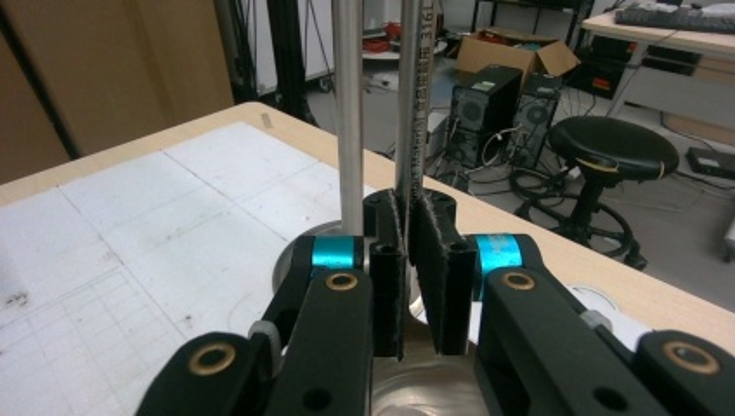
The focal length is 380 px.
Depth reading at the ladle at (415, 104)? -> 0.1 m.
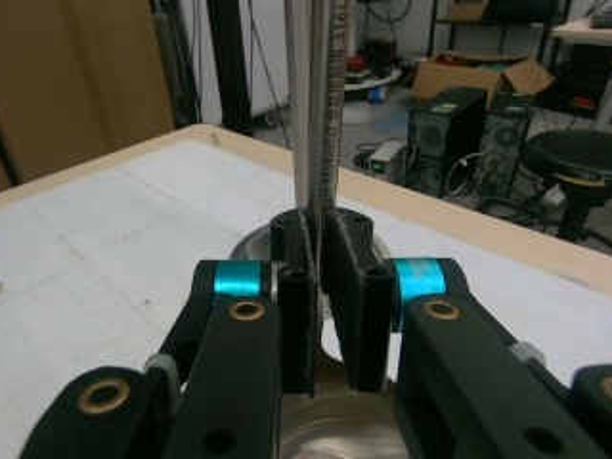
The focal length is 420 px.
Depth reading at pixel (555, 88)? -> 2.6 m.
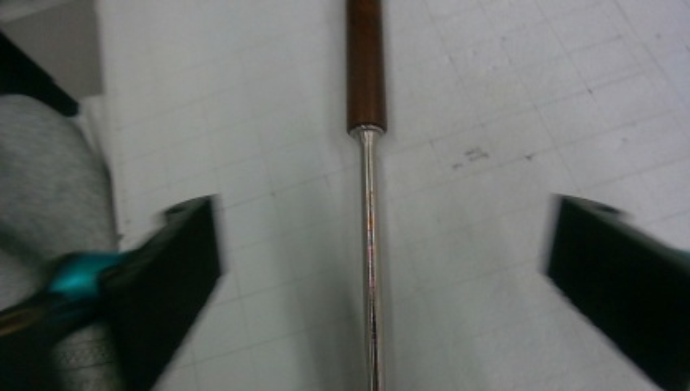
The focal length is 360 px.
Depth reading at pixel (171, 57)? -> 0.2 m.
